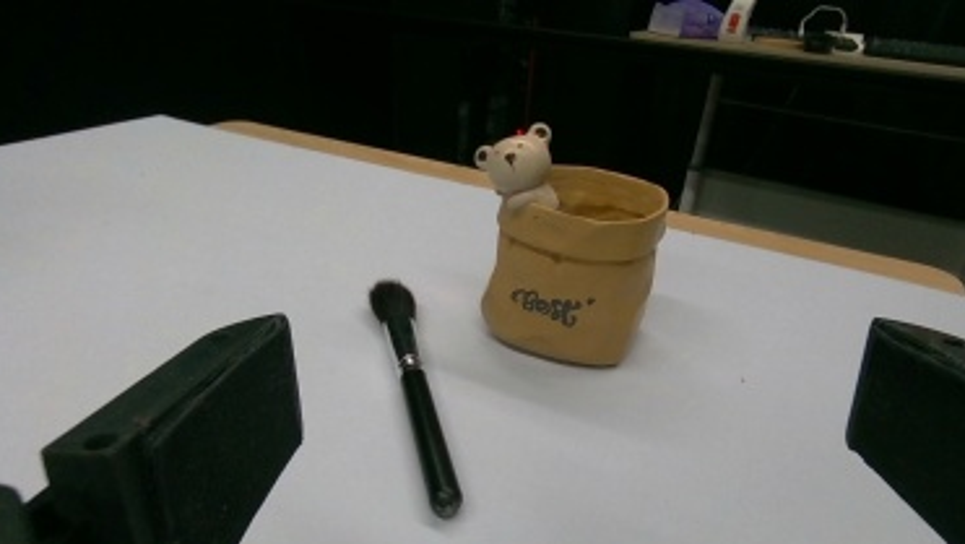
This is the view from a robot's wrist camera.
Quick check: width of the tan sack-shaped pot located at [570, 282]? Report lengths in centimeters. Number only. 7.3
